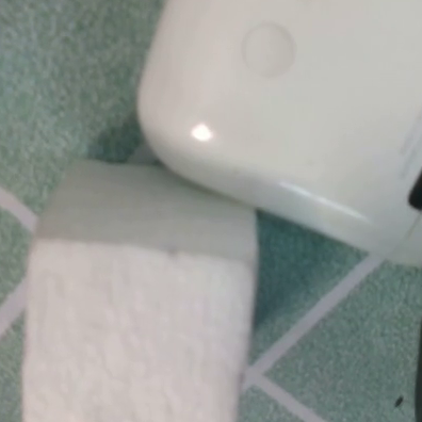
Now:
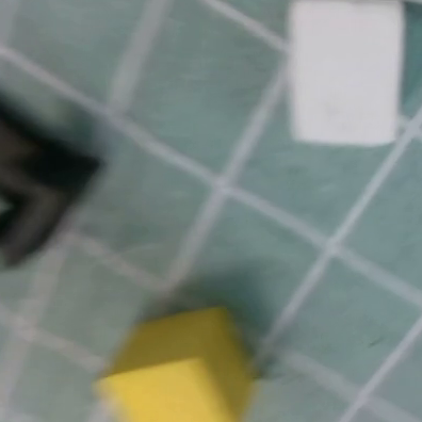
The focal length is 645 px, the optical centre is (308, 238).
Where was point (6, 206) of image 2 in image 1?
out of view
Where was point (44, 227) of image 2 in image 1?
out of view
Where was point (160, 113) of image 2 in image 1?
out of view
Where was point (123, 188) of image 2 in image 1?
out of view
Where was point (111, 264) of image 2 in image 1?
out of view
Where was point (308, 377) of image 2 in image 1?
out of view
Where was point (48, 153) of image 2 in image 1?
out of view
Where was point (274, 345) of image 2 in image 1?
out of view
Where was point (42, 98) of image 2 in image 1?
out of view
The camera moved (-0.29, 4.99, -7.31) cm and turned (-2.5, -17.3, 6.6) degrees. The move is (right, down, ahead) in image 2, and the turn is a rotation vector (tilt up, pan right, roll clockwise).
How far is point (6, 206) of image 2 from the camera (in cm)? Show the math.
In image 1: out of view, so can't triangulate
Depth ≈ 20.4 cm
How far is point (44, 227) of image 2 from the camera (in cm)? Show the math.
In image 1: out of view, so can't triangulate
Depth ≈ 20.4 cm
